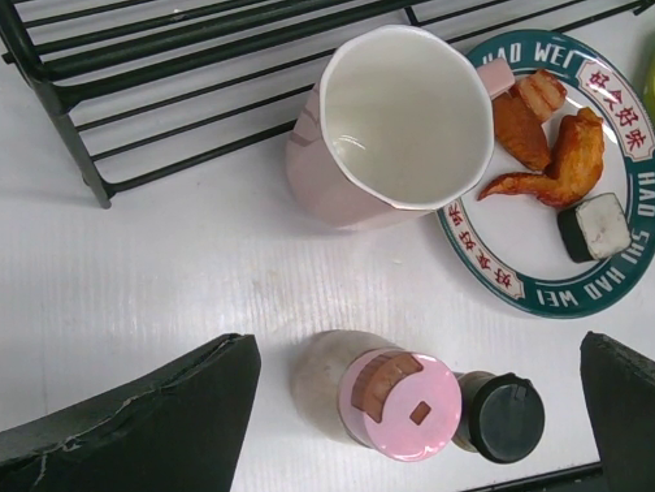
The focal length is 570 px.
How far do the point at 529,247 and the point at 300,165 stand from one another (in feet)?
0.586

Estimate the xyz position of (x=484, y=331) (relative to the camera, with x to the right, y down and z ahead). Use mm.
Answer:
(104, 57, 364)

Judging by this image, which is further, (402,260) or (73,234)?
(402,260)

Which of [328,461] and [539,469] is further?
[539,469]

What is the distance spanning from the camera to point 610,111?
0.400 metres

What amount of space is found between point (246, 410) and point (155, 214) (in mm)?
200

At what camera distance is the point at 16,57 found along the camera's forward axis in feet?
0.980

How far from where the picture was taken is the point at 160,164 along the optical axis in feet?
1.070

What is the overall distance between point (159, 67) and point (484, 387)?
241 millimetres

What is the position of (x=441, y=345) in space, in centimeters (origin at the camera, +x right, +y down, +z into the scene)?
(7.3, 6.4, 35.5)

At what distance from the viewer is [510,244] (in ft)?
1.213

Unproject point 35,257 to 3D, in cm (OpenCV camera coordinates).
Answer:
(-14.3, 0.6, 30.7)

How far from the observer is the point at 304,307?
1.105ft

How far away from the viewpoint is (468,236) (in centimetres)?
35.6

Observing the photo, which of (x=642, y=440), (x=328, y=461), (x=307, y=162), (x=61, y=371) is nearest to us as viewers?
(x=642, y=440)

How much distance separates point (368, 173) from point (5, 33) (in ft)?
0.614

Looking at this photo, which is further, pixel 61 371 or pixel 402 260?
pixel 402 260

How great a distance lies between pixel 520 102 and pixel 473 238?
9.9cm

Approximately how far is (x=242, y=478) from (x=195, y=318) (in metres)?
0.092

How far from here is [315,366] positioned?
1.020ft

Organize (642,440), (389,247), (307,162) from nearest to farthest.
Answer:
(642,440), (307,162), (389,247)

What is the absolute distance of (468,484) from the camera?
34.9 cm

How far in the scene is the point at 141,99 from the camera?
1.074 feet
